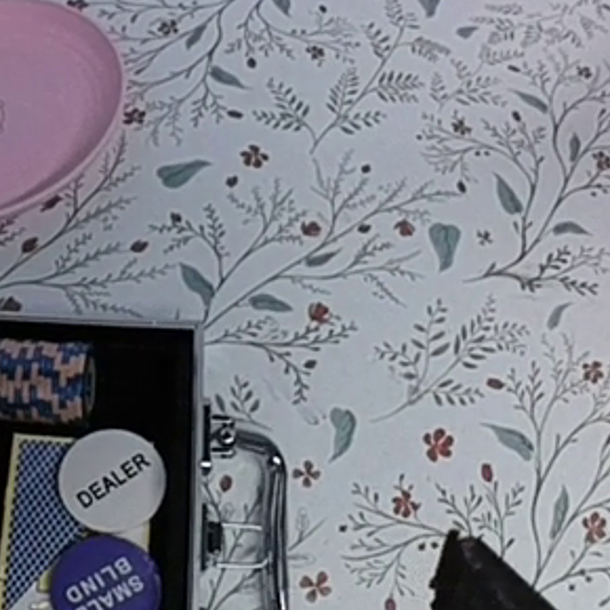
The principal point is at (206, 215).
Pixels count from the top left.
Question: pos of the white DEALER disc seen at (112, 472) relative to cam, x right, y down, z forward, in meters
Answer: (-0.040, 0.110, 0.293)

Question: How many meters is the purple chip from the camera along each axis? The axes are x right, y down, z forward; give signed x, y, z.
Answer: (-0.040, 0.149, 0.265)

